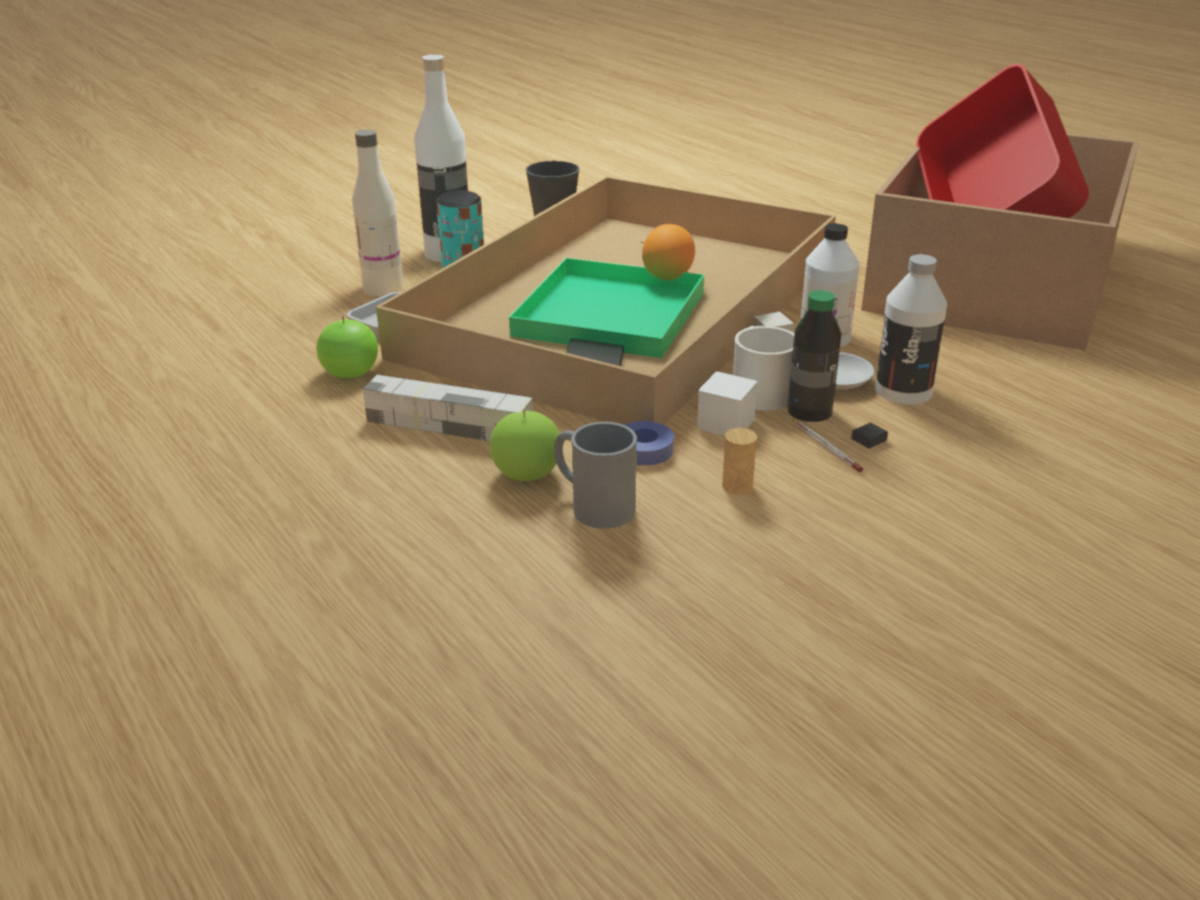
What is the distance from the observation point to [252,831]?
84.1cm

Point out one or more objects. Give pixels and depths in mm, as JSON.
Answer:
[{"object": "cup", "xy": [551, 183], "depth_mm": 1829}, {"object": "bottle", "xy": [834, 276], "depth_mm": 1462}]

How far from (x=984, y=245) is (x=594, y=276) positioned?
0.554 m

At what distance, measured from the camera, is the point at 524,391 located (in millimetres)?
1396

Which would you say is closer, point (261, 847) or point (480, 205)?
point (261, 847)

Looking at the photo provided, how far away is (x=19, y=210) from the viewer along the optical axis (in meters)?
2.000

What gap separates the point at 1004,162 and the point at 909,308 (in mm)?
476

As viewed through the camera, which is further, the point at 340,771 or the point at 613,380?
the point at 613,380

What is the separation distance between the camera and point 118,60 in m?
2.985

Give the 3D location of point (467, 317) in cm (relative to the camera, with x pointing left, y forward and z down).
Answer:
(18.5, 159.9, -18.5)

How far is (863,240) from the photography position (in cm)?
184.7

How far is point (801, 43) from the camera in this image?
309.8 cm

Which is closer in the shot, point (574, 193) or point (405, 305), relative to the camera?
point (405, 305)

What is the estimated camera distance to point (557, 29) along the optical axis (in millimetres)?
3280

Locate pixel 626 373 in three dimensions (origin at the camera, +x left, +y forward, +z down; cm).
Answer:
(-3.0, 130.4, -8.7)

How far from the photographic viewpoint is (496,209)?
1.986 metres

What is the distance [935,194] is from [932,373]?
401 millimetres

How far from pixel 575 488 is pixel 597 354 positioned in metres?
0.350
